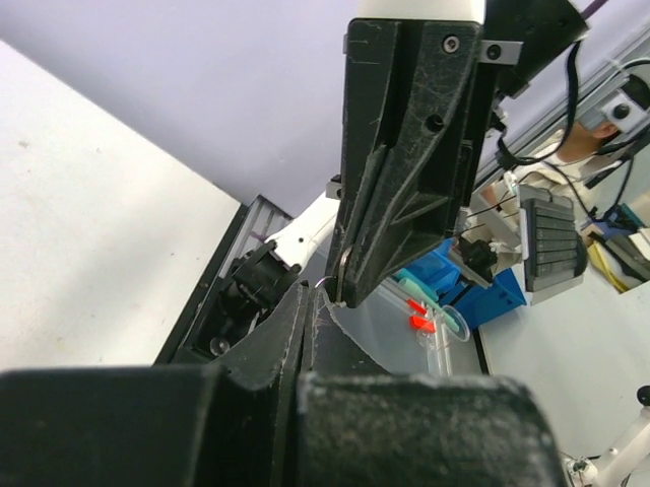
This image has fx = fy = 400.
1. distance from camera to the surface at <225, 207>? Reply in plain English.
Depth: 30.7 in.
2. How far is the surface at <629, 224> from me, looking through this camera? Reply in plain English.
It's about 94.7 in away.
3. Depth to the surface at <456, 96>, please. Reply in plain English.
Looks like 6.3 in.
4. I want to know how far the surface at <398, 194> is from the camera. Reply in plain English.
6.2 in or so.
5. I'm trying to tell which is farther from the camera, the surface at <226, 96> or the surface at <419, 296>. Reply in plain English.
I think the surface at <419, 296>.
6. Where along the depth axis is the surface at <616, 219>, counting from the camera? Reply in plain English.
It's roughly 97.6 in from the lens.
7. Distance, the surface at <419, 296> to the surface at <398, 194>? Reply in plain English.
Best guess: 36.5 in.
